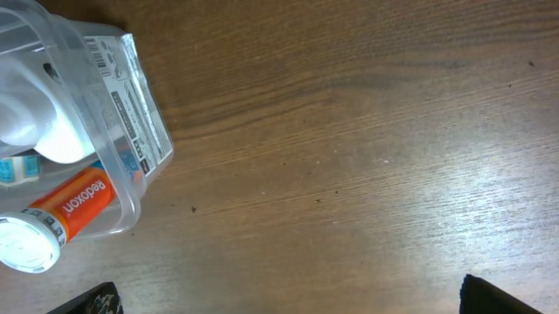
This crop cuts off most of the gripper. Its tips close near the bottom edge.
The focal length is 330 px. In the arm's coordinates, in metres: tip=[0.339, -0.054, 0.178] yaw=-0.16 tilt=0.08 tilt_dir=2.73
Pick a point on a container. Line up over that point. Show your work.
Container: at (7, 28)
Going straight down, the gripper lands at: (296, 132)
Offset right in the picture: about -0.147 m
Offset up in the picture: about 0.075 m
Picture right, in the arm's axes = (cos(yaw), sin(yaw)) = (cos(-0.16), sin(-0.16)) = (0.987, -0.159)
Picture up, in the arm's axes = (-sin(yaw), cos(yaw)) = (0.159, 0.987)
Move = offset right * picture right + offset up * picture up = -0.147 * (0.987, -0.159) + 0.075 * (0.159, 0.987) = (-0.133, 0.097) m
Target = tip + move = (0.339, -0.054) + (-0.133, 0.097) = (0.206, 0.043) m
Distance to move = sqrt((-0.133)^2 + 0.097^2) = 0.165 m
Lined up to begin with (within 0.02 m)? 0.165 >= 0.02, so no
